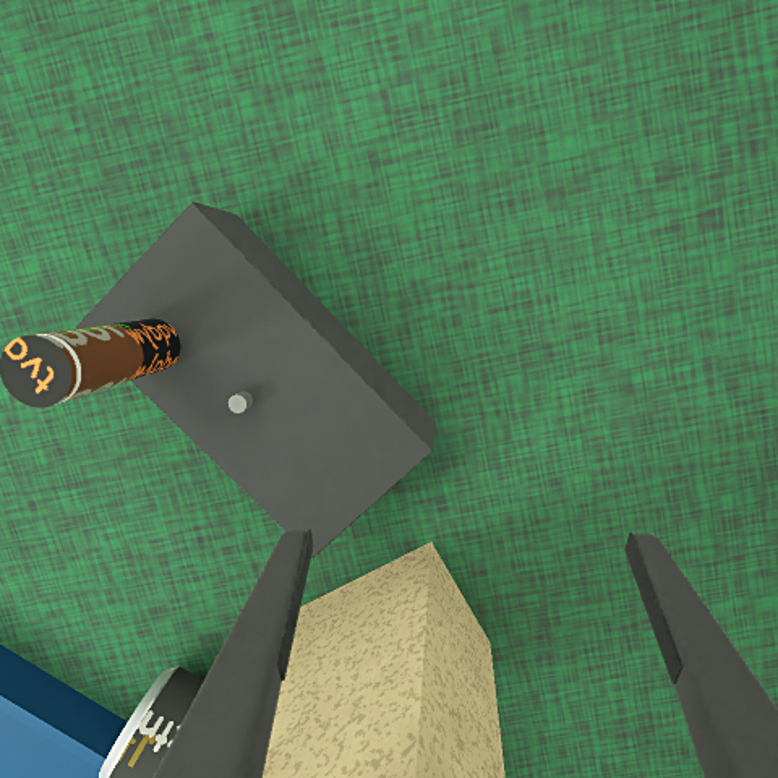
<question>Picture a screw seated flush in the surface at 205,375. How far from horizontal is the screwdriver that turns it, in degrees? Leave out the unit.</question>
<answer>90</answer>
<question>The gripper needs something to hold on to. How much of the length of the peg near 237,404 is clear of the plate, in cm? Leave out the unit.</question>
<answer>0.7</answer>
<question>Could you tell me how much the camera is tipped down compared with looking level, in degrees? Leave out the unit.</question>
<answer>78</answer>
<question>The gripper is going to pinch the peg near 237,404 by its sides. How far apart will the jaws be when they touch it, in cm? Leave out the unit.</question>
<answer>0.7</answer>
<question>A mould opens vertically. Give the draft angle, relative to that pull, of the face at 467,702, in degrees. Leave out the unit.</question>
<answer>0</answer>
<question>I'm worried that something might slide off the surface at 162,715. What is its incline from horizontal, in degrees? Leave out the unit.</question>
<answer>60</answer>
